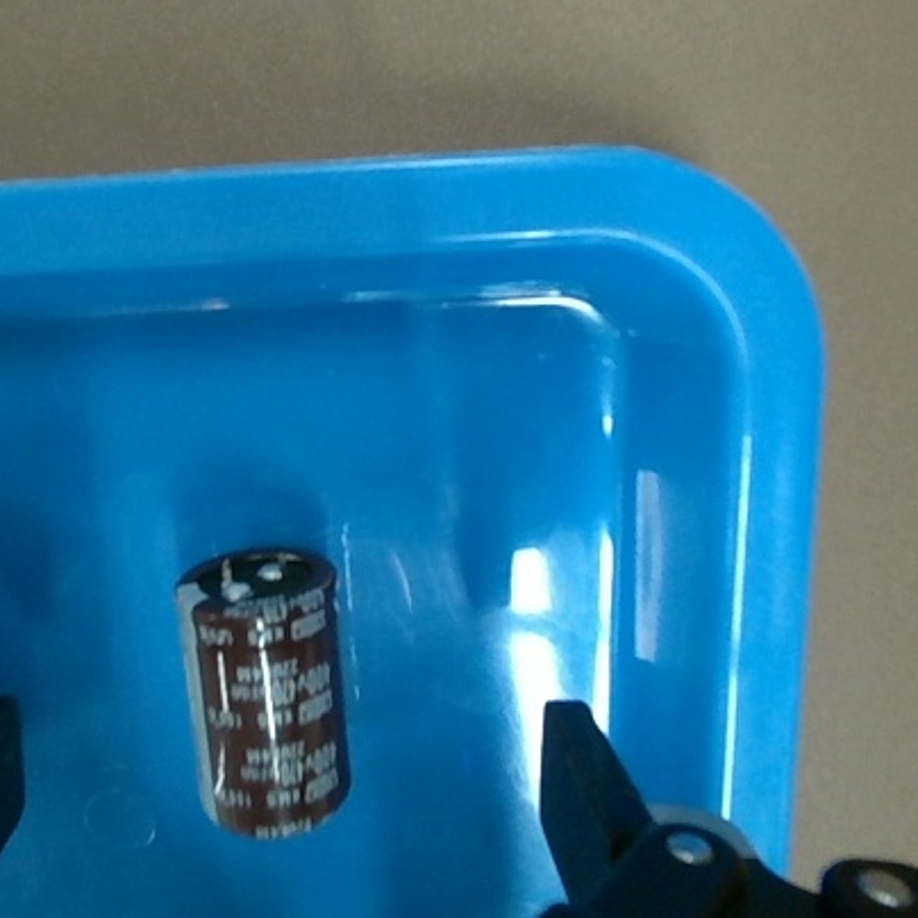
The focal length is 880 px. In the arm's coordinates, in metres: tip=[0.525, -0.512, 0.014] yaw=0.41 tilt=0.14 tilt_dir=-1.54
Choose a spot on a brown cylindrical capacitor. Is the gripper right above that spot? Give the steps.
Brown cylindrical capacitor: at (255, 610)
Going straight down, the gripper lands at: (281, 747)
Offset right in the image ≈ -0.002 m
Offset up in the image ≈ 0.030 m
Image right, in the arm's axes = (cos(yaw), sin(yaw)) = (cos(0.41), sin(0.41)) = (0.917, 0.399)
Image up, in the arm's axes = (-sin(yaw), cos(yaw)) = (-0.399, 0.917)
Move = offset right · image right + offset up · image up = -0.002 · (0.917, 0.399) + 0.030 · (-0.399, 0.917) = (-0.014, 0.027) m
Target = tip + move = (0.525, -0.512) + (-0.014, 0.027) = (0.511, -0.485) m
Length of the move = √((-0.014)² + 0.027²) = 0.030 m
Lined up (within 0.02 m)? 0.030 ≥ 0.02, so no
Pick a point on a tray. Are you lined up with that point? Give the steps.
Tray: at (514, 382)
Going straight down, the gripper lands at: (281, 747)
Offset right in the image ≈ 0.044 m
Offset up in the image ≈ 0.065 m
Image right, in the arm's axes = (cos(yaw), sin(yaw)) = (cos(0.41), sin(0.41)) = (0.917, 0.399)
Image up, in the arm's axes = (-sin(yaw), cos(yaw)) = (-0.399, 0.917)
Move = offset right · image right + offset up · image up = 0.044 · (0.917, 0.399) + 0.065 · (-0.399, 0.917) = (0.014, 0.077) m
Target = tip + move = (0.525, -0.512) + (0.014, 0.077) = (0.539, -0.435) m
Length of the move = √(0.014² + 0.077²) = 0.078 m
Lined up (within 0.02 m)? 0.078 ≥ 0.02, so no
